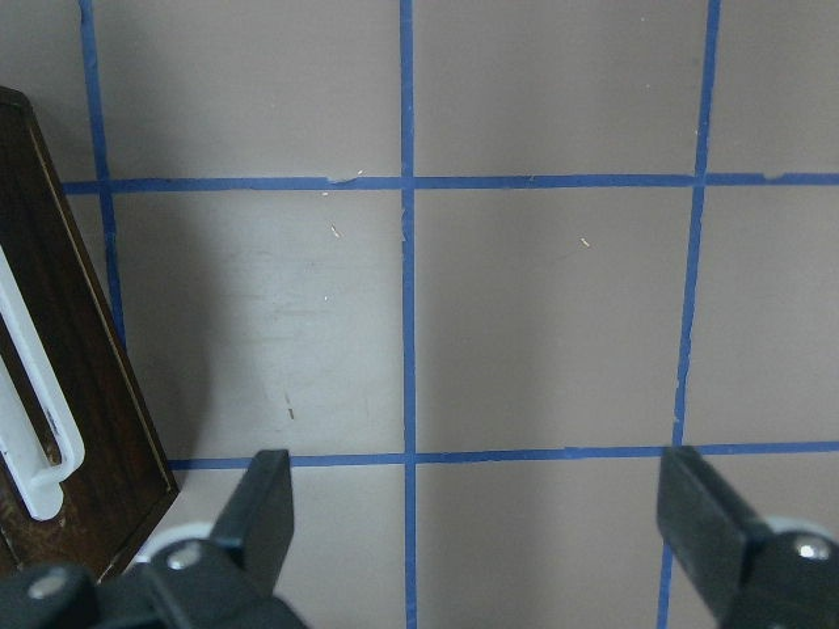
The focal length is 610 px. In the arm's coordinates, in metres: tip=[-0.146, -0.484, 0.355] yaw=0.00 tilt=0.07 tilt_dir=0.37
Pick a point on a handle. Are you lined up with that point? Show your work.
Handle: at (36, 477)
Going straight down, the gripper lands at: (427, 282)
Gap right in the image ~ -0.234 m
Gap up in the image ~ -0.085 m
Image right, in the arm's axes = (cos(yaw), sin(yaw)) = (cos(0.00), sin(0.00)) = (1.000, 0.000)
Image up, in the arm's axes = (-sin(yaw), cos(yaw)) = (0.000, 1.000)
Move = gap right * image right + gap up * image up = -0.234 * (1.000, 0.000) + (-0.085) * (0.000, 1.000) = (-0.234, -0.085) m
New position = tip + move = (-0.146, -0.484) + (-0.234, -0.085) = (-0.380, -0.569) m
Length of the move = sqrt((-0.234)**2 + (-0.085)**2) = 0.249 m
Lined up (within 0.02 m)? 0.249 >= 0.02, so no
